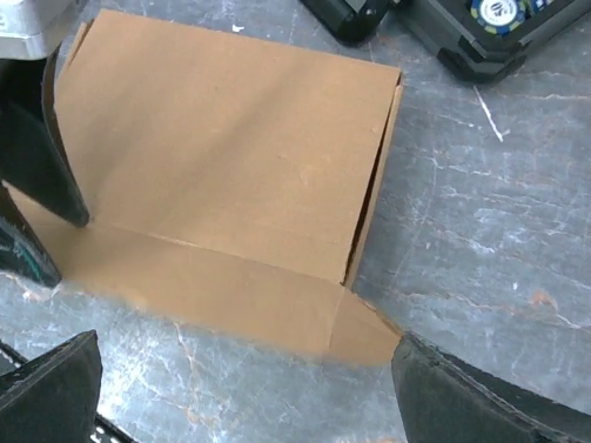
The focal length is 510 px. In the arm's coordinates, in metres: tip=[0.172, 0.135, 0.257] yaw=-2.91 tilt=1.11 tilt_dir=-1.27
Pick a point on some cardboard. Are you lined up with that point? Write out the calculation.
Cardboard: at (227, 128)
Spot straight below the gripper: (290, 374)
Offset right in the image: about -0.039 m
Offset up in the image: about 0.170 m
Image right, in the arm's axes = (cos(yaw), sin(yaw)) = (cos(-2.91), sin(-2.91)) = (-0.973, -0.230)
Image up, in the arm's axes = (-sin(yaw), cos(yaw)) = (0.230, -0.973)
Move = offset right * image right + offset up * image up = -0.039 * (-0.973, -0.230) + 0.170 * (0.230, -0.973) = (0.077, -0.156) m
Target = tip + move = (0.172, 0.135) + (0.077, -0.156) = (0.249, -0.021) m
Distance to move = sqrt(0.077^2 + (-0.156)^2) = 0.174 m
Lined up (within 0.02 m)? 0.174 >= 0.02, so no
